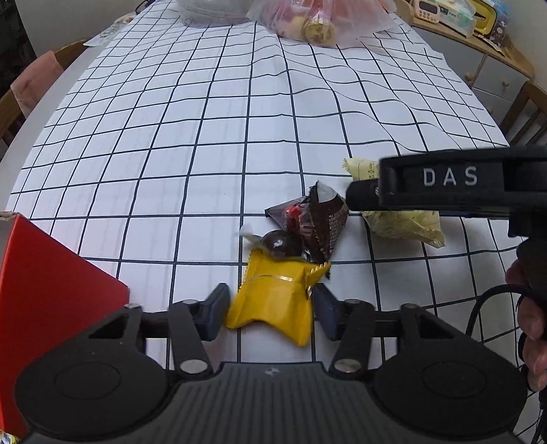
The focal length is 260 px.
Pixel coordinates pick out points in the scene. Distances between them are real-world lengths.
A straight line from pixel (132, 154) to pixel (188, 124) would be 0.064m long.
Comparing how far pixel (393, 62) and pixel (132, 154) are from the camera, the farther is pixel (393, 62).
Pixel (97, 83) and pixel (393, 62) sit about 0.475m from each other.
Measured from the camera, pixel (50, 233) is 0.183m away.
